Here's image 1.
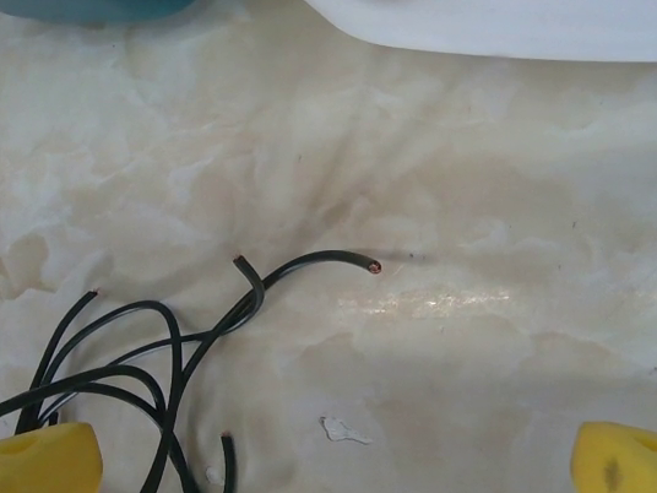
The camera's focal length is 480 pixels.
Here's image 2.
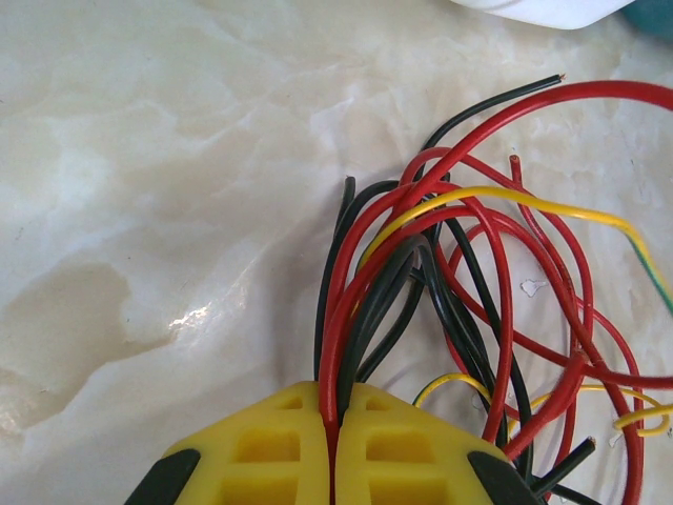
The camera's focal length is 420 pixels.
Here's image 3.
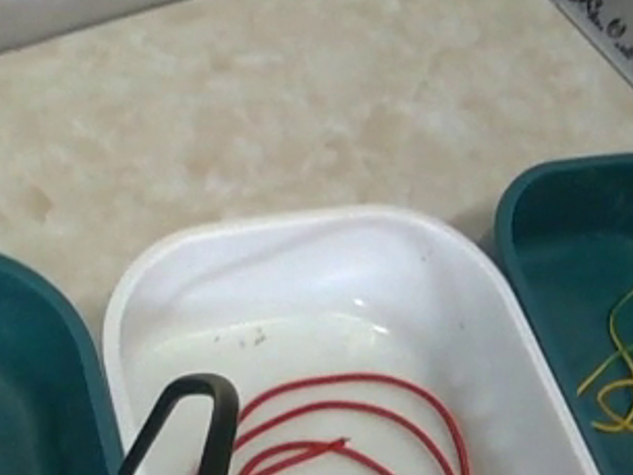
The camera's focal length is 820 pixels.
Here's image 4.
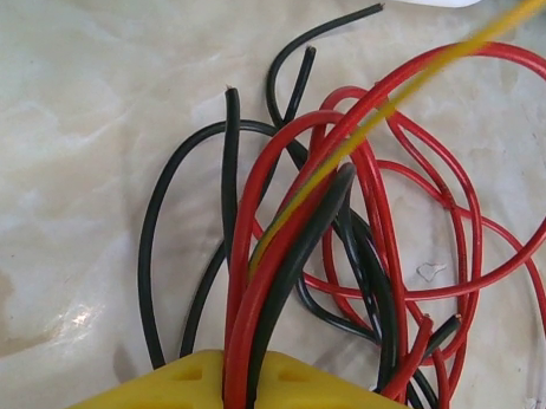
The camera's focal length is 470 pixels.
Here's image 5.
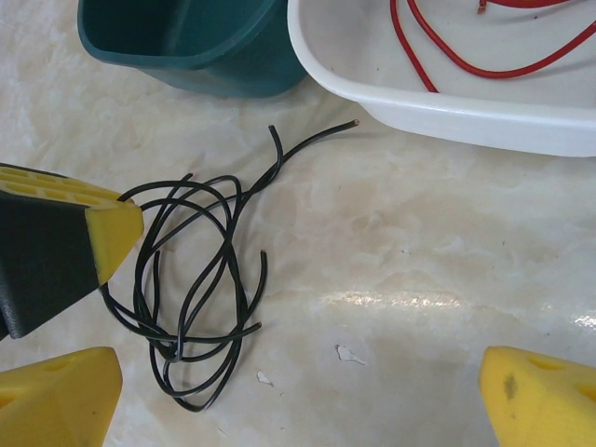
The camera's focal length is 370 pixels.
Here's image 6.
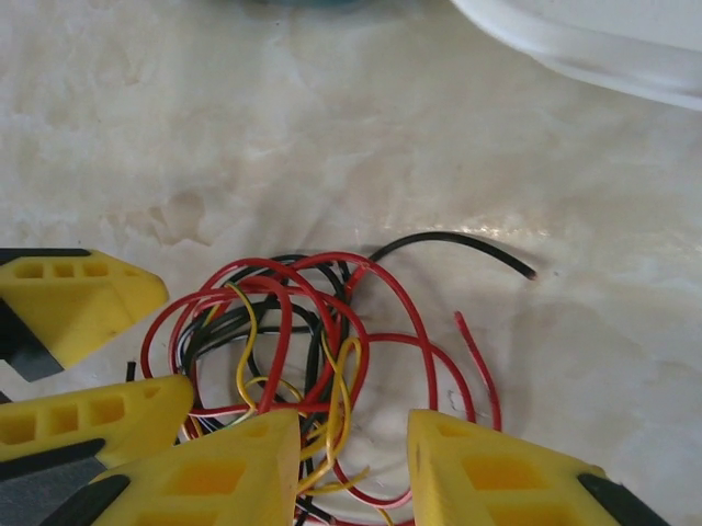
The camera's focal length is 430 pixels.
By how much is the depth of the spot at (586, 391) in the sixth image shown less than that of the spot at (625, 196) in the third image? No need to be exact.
275 millimeters.

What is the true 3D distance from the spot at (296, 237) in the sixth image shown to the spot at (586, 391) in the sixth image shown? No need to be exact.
124 millimeters.

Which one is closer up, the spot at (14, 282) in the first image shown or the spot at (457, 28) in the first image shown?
The spot at (457, 28) in the first image shown.

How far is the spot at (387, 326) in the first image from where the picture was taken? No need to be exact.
144 millimeters.

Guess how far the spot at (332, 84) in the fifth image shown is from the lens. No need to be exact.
137 millimeters.

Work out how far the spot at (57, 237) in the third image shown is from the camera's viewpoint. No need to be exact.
342 millimeters.

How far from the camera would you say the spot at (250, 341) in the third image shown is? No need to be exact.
348 millimeters.

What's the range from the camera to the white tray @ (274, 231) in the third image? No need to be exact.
309 millimeters.

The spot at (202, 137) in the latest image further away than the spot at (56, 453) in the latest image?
Yes.

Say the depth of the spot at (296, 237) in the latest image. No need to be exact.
187 millimeters.

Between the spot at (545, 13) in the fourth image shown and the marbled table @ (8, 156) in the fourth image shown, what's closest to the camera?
The marbled table @ (8, 156) in the fourth image shown.

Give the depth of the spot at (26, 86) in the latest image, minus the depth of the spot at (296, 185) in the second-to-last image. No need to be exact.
50 millimeters.

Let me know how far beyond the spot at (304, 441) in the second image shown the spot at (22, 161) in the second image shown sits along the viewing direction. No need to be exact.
24 millimeters.

